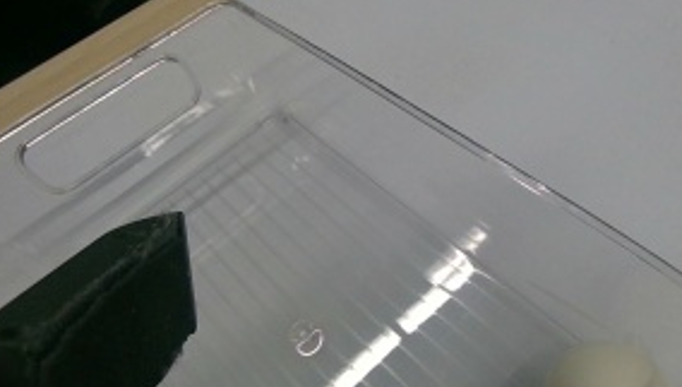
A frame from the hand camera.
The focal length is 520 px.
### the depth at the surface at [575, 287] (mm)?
212 millimeters

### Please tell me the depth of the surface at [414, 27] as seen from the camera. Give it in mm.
334 millimeters

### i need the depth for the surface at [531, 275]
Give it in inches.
8.6 inches

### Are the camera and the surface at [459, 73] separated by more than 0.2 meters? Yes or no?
yes

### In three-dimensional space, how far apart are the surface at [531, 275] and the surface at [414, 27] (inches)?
7.3 inches

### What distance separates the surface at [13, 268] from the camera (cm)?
29.1 centimeters

